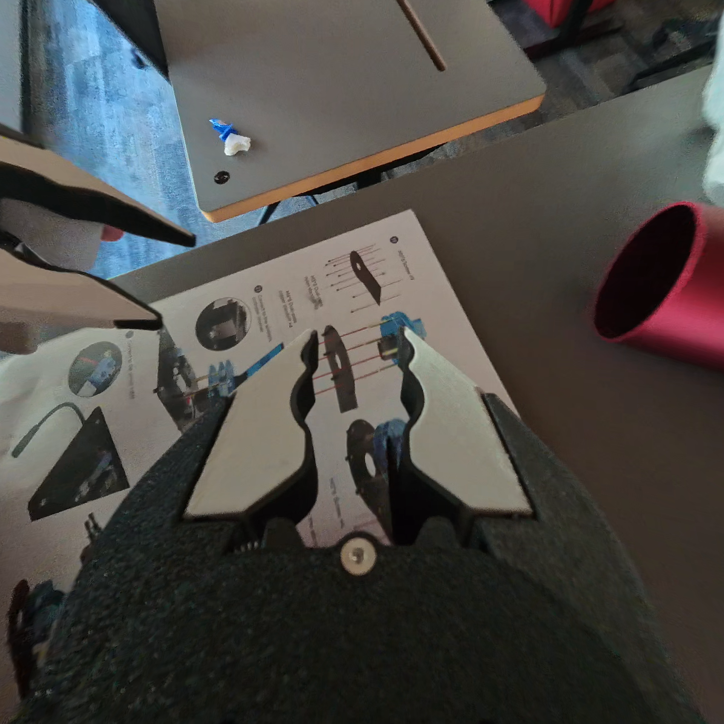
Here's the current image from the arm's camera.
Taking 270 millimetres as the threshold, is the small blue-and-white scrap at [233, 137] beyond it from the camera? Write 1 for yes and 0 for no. 1
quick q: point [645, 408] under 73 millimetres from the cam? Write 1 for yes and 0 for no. 0
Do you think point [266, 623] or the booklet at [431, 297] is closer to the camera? Closer: point [266, 623]
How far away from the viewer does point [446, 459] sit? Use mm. Maybe 73 millimetres.
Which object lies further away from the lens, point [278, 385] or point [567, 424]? It would be point [567, 424].
